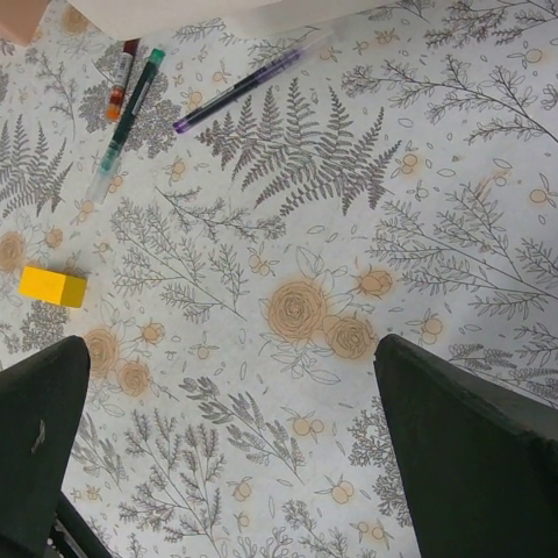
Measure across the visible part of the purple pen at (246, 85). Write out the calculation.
Physical span: about 13.7 cm
Endpoints: (174, 130), (330, 33)
Span in pixels = sqrt((330 - 174)^2 + (130 - 33)^2) = 184 px
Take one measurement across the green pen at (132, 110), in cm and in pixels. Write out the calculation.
Physical span: about 14.1 cm
Endpoints: (93, 201), (160, 50)
Span in pixels = sqrt((160 - 93)^2 + (201 - 50)^2) = 165 px
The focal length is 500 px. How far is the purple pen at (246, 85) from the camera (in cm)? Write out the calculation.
Distance from the camera = focal length * physical span / span in pixels = 500 * 13.7 / 184 = 37.2 cm
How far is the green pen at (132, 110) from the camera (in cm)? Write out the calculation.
Distance from the camera = focal length * physical span / span in pixels = 500 * 14.1 / 165 = 42.7 cm
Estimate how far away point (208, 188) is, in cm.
39.2
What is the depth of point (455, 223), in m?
0.312
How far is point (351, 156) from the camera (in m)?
0.347
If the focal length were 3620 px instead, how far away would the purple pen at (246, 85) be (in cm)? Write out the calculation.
Distance from the camera = focal length * physical span / span in pixels = 3620 * 13.7 / 184 = 269.5 cm
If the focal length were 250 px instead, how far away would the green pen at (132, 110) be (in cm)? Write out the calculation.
Distance from the camera = focal length * physical span / span in pixels = 250 * 14.1 / 165 = 21.4 cm
